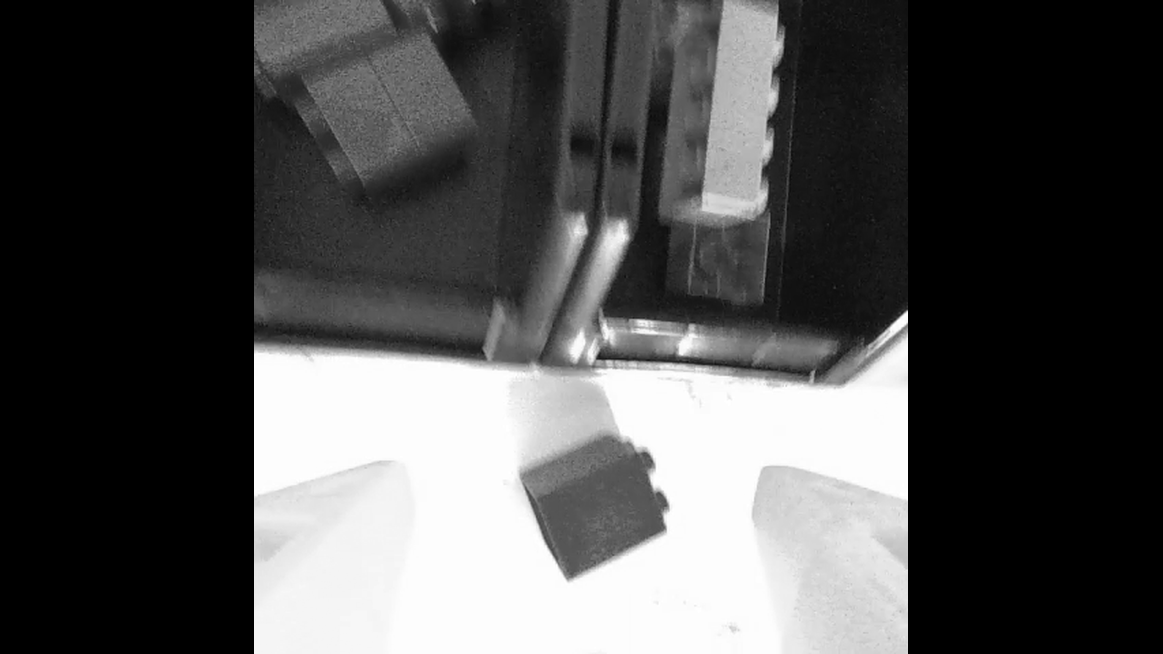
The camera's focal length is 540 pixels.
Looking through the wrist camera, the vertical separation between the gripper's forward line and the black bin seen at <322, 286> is 1.3 centimeters up.
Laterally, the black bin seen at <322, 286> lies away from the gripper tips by 6.9 centimeters left.
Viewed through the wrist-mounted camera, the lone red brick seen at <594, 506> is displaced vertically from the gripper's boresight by 6.6 centimeters down.
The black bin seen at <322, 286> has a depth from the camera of 13.9 centimeters.
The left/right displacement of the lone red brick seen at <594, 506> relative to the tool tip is 0.3 centimeters right.
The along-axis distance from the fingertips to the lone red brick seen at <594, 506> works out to 5.5 centimeters.
